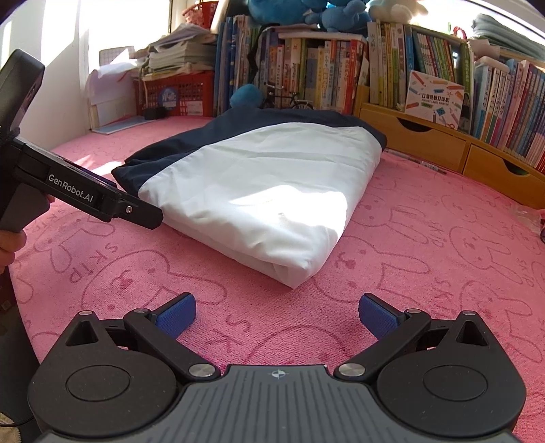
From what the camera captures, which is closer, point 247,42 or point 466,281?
point 466,281

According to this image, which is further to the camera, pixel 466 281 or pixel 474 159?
pixel 474 159

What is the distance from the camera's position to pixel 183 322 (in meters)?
0.115

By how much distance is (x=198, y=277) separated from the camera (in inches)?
6.92

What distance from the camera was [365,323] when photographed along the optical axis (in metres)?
0.122

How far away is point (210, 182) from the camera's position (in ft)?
0.720

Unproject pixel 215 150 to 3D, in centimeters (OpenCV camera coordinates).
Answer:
(-6.8, -9.1, 26.2)

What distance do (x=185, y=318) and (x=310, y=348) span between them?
2.85 inches

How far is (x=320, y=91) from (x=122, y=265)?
549 millimetres

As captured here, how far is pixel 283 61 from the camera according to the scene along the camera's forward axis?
513 millimetres

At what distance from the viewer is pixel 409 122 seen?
428mm

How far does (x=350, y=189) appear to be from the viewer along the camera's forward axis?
22.5 centimetres

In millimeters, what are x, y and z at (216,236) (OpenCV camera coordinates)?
(-43, 2, 178)

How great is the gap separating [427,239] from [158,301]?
0.820 ft

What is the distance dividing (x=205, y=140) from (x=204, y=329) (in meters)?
0.227

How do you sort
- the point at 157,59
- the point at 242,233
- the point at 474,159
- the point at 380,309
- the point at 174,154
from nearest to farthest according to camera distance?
the point at 380,309
the point at 242,233
the point at 174,154
the point at 474,159
the point at 157,59

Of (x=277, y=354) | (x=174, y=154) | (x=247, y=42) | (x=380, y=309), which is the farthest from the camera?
(x=247, y=42)

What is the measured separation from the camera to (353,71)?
0.431 meters

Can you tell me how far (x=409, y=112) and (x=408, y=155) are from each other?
8.8cm

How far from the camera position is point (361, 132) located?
0.325 metres

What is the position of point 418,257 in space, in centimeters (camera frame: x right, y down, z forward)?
(12.8, 2.1, 20.9)

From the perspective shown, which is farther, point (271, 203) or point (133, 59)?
point (133, 59)

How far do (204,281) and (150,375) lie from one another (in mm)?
125
